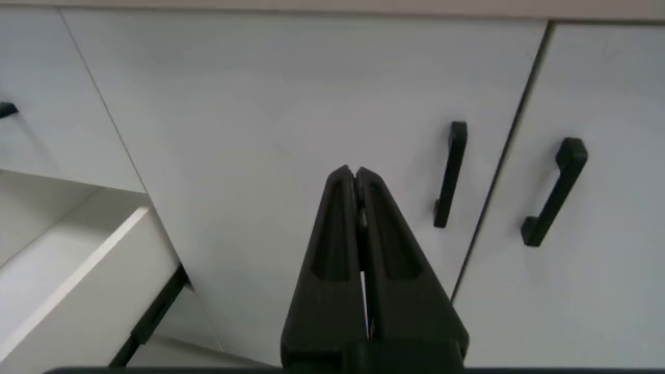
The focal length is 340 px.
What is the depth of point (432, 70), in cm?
25.1
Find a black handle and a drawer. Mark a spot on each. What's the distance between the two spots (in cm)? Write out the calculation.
Black handle: pixel (572, 155), depth ≈ 24.5 cm
Drawer: pixel (60, 143), depth ≈ 41.9 cm
Offset across the image ≈ 51.1 cm
Depth offset = 41.9 − 24.5 = 17.4 cm
Total distance = √(offset across the image² + depth offset²) = √(51.1² + 17.4²) = 54.0 cm
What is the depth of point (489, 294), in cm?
39.8
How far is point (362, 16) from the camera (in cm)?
23.7
